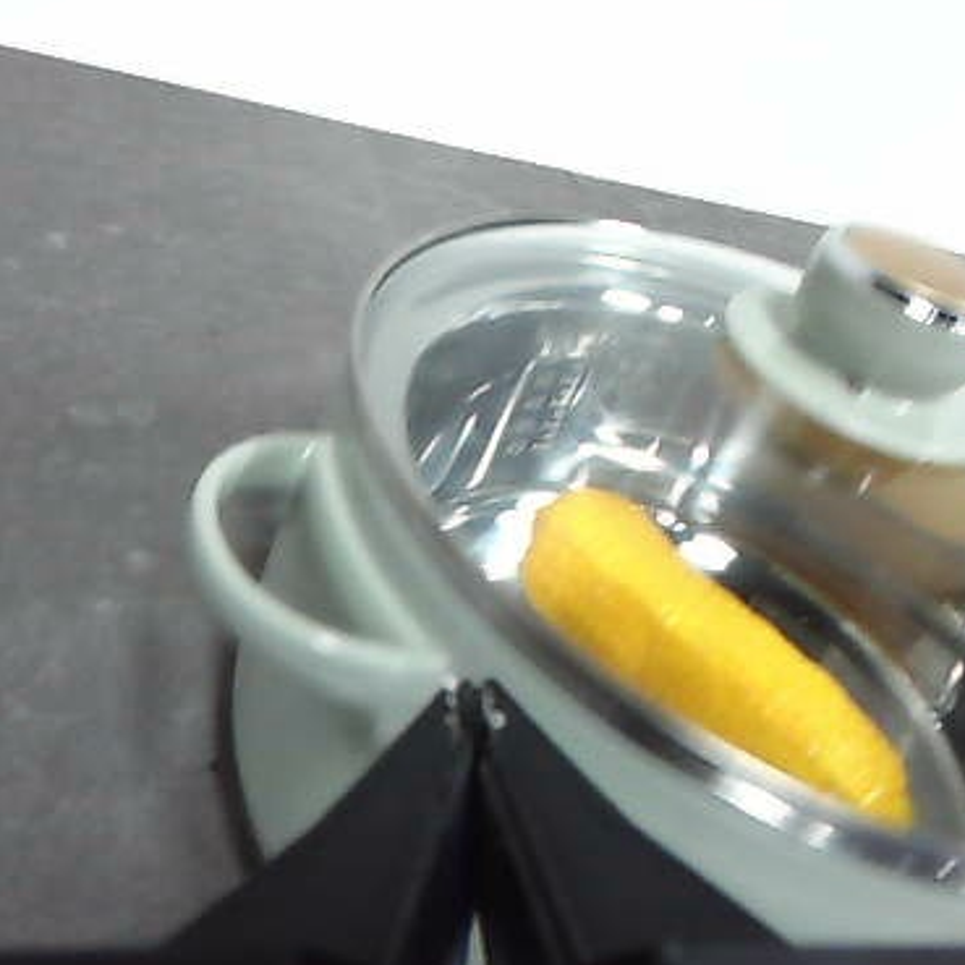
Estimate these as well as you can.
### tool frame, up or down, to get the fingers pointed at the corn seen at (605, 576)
In the gripper's frame, the vertical direction toward the corn seen at (605, 576) is down.

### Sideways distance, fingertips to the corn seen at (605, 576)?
38mm right, roughly.

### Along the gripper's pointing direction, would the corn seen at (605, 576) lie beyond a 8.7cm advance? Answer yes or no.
Yes.

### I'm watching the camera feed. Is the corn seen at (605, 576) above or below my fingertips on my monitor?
In the image, the corn seen at (605, 576) is above the fingertips.

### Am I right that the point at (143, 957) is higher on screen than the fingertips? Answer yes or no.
No.

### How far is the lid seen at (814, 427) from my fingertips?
The fingertips are 155mm from the lid seen at (814, 427).

